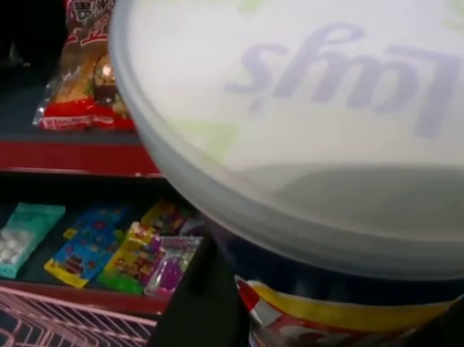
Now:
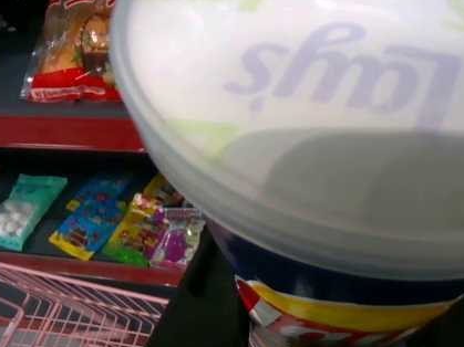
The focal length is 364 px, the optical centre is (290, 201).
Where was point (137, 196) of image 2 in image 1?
[135, 224]
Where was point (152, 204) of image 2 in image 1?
[149, 233]
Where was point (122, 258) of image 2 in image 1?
[117, 286]
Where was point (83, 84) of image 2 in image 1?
[93, 113]
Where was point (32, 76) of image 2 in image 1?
[45, 106]
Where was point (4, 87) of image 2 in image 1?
[18, 116]
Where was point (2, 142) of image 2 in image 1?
[11, 166]
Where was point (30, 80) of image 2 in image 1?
[42, 109]
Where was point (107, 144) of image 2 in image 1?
[113, 169]
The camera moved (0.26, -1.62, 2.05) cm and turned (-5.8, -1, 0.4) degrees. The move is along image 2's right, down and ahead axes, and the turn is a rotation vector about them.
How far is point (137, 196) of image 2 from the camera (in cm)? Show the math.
In image 1: (135, 224)
Lens distortion: small
With the camera's turn undone = (135, 224) rotated by (5.8, 1, -0.4) degrees = (143, 188)
Parallax in y = 188 - 196 = -8 px, too small to triangulate
Depth: about 83.4 cm
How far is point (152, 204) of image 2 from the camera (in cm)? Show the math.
In image 1: (149, 233)
Lens distortion: small
With the camera's turn undone = (149, 233) rotated by (5.8, 1, -0.4) degrees = (157, 197)
Parallax in y = 197 - 204 = -7 px, too small to triangulate
Depth: about 82.2 cm
